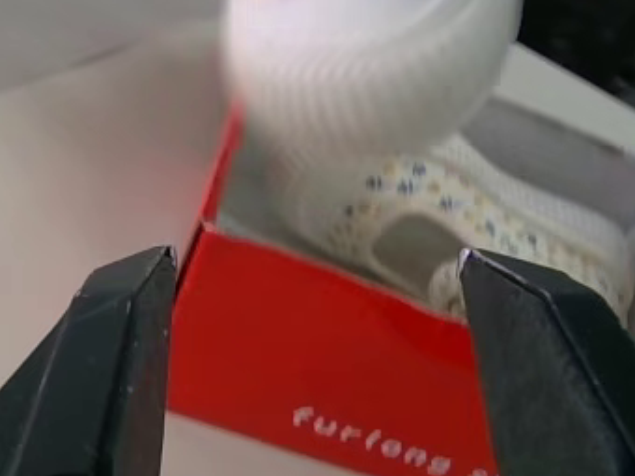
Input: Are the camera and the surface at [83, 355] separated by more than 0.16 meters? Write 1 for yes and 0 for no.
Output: 0
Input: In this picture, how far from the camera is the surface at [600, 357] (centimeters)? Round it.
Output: It's roughly 7 centimeters from the lens.
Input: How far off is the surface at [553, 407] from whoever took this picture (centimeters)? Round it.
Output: About 8 centimeters.
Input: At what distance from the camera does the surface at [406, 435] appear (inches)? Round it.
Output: About 9 inches.
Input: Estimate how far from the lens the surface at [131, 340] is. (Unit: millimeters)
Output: 72 millimeters from the camera.
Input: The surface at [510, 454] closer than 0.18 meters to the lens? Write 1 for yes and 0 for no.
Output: 1
